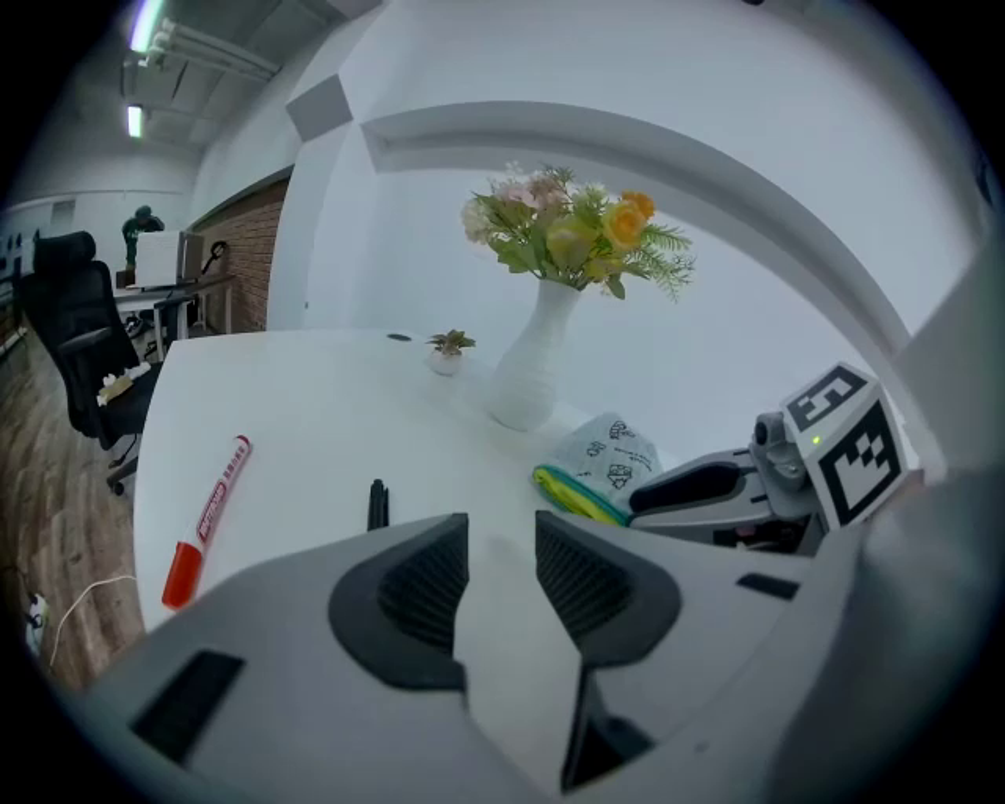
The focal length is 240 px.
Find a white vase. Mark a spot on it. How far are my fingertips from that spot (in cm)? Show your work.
Where the fingertips would meet: pixel (520, 510), depth ≈ 11.0 cm
White vase: pixel (522, 390), depth ≈ 30.3 cm
Ahead = object depth - fingertip depth = 30.3 - 11.0 = 19.3 cm
Right of the fingertips ≈ 1.4 cm
Down from the fingertips ≈ -6.8 cm
Straight-line distance = √(ahead² + right² + down²) = √(19.3² + 1.4² + (-6.8)²) = 20.5 cm
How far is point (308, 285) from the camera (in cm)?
68.5
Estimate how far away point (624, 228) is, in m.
0.165
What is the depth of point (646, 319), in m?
0.559
